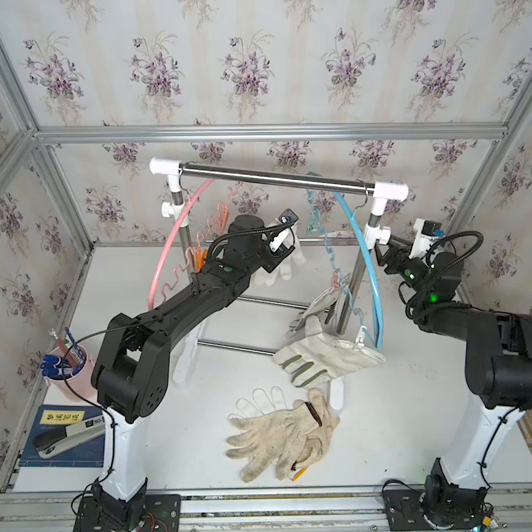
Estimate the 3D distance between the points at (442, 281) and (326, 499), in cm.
50.4
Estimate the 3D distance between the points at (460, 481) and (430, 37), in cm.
89.4
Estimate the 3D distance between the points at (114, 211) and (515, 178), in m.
1.133
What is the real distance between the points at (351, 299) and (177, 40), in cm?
69.1
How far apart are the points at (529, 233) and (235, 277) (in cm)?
76.6
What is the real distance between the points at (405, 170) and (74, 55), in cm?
88.8
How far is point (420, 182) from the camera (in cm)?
112.8
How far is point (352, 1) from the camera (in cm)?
79.0
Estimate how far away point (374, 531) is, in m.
0.734
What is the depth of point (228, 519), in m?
0.754
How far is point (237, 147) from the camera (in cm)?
104.9
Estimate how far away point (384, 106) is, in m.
0.957
